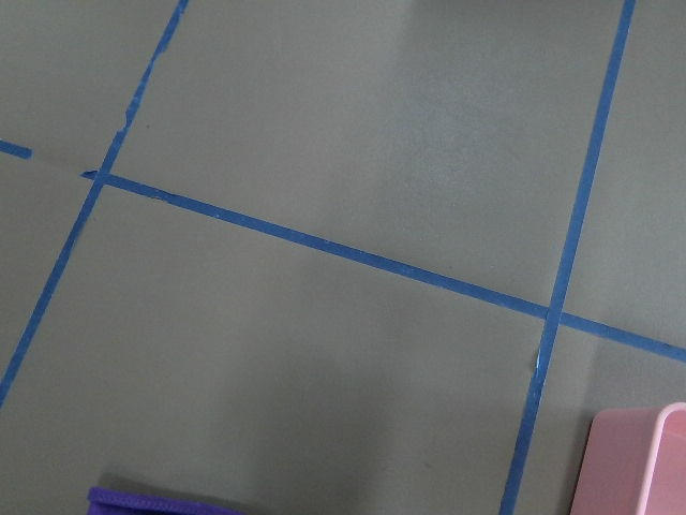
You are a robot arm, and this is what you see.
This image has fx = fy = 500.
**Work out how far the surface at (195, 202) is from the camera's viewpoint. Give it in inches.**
16.8 inches, roughly.

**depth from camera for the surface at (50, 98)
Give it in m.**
Its depth is about 0.456 meters.

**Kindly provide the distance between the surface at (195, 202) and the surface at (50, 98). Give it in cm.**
17.6 centimeters

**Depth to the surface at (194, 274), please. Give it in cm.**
41.2 centimeters.

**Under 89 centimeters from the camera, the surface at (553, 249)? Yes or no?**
Yes

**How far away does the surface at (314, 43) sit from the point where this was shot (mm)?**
456 millimeters.

